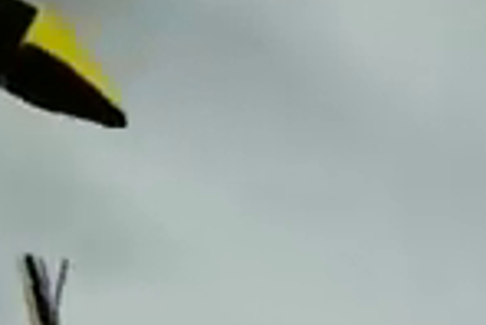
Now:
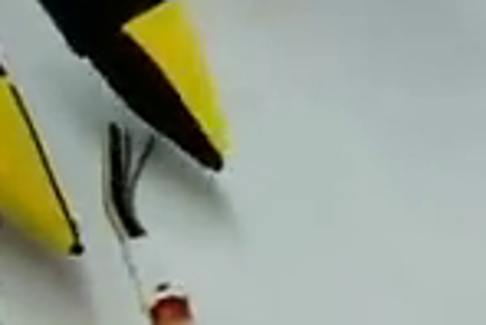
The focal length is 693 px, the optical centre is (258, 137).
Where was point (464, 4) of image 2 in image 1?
[328, 85]
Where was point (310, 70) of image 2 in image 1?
[195, 173]
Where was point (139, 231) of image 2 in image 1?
out of view
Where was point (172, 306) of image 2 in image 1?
out of view
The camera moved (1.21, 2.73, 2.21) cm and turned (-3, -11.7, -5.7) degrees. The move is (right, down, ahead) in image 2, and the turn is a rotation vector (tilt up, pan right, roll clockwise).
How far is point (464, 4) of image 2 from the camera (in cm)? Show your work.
Match in image 1: (328, 85)
Lens distortion: too large to triangulate
Depth by eye ~ 33.5 cm
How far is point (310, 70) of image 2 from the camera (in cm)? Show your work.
Match in image 1: (195, 173)
Lens distortion: small
Without the rotation = (195, 173) rotated by (3, 11.7, 5.7) degrees = (335, 137)
Shift in y = 137 - 70 = 67 px
Pixels from centre = 137 - 137 = 0 px
Depth = (focal length * move down - pixels from centre * move ahead) / shift = (693 * 2.73 - 0 * 2.21) / 67 = (1891.89 - 0) / 67 = 1891.89 / 67 = 28.2 cm
